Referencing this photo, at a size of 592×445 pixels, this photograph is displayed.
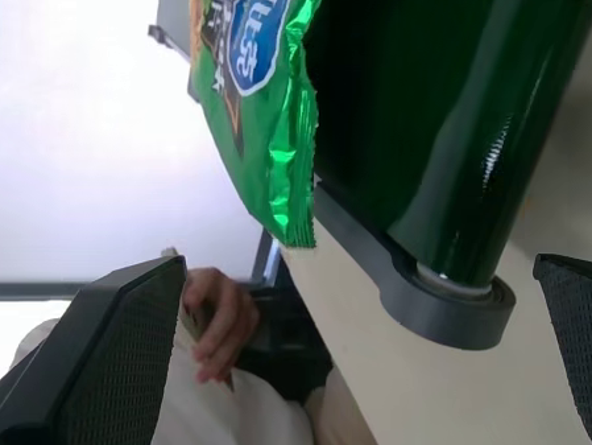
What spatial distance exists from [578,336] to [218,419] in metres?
0.656

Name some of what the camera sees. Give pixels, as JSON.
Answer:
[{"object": "bag", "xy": [255, 48]}]

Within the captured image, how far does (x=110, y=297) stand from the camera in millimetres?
76

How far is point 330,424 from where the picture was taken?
2.501 ft

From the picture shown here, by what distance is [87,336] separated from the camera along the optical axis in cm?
6.8

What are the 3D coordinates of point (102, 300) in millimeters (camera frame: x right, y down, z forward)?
(-28, 11, 75)

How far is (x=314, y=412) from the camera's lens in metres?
0.791

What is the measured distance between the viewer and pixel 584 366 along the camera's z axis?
0.274 ft

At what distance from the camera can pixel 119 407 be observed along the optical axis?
0.234 ft

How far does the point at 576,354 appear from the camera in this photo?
8.6cm

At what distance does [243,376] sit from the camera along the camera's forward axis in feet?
2.458

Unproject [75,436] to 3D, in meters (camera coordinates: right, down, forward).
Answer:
(-0.026, 0.025, 0.061)
